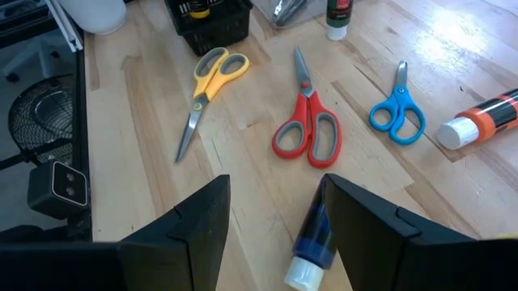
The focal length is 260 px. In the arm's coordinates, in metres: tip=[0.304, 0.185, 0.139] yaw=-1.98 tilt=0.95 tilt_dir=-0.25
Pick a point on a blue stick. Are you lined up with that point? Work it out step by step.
Blue stick: at (314, 242)
Where the gripper would land if it went straight down: (304, 248)
Offset right in the image ≈ 0.008 m
Offset up in the image ≈ 0.004 m
Image right, in the arm's axes = (cos(yaw), sin(yaw)) = (cos(-1.98), sin(-1.98)) = (-0.398, -0.917)
Image up, in the arm's axes = (-sin(yaw), cos(yaw)) = (0.917, -0.398)
Move = offset right · image right + offset up · image up = 0.008 · (-0.398, -0.917) + 0.004 · (0.917, -0.398) = (0.000, -0.009) m
New position = tip + move = (0.304, 0.185) + (0.000, -0.009) = (0.304, 0.176) m
Length of the move = √(0.000² + (-0.009)²) = 0.009 m
Lined up (within 0.02 m)? 0.009 < 0.02, so yes
